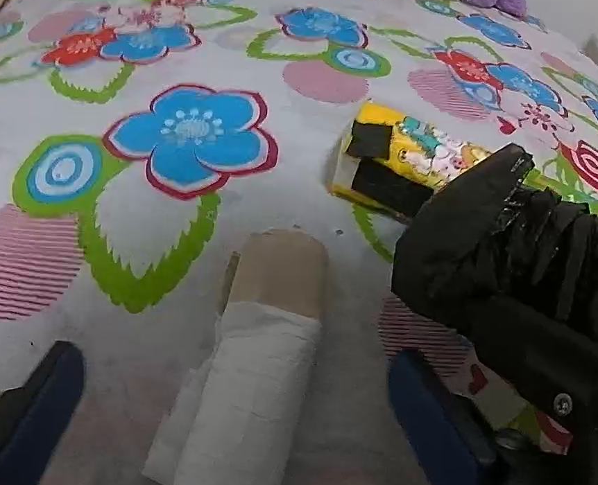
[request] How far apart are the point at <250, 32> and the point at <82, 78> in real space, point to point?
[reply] About 12.9 cm.
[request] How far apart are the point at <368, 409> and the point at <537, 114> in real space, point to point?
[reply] About 25.6 cm.
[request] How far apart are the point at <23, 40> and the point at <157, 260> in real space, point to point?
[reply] About 26.7 cm.
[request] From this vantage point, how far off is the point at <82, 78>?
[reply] 22.6 cm from the camera.
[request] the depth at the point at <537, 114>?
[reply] 26.9 cm, roughly.
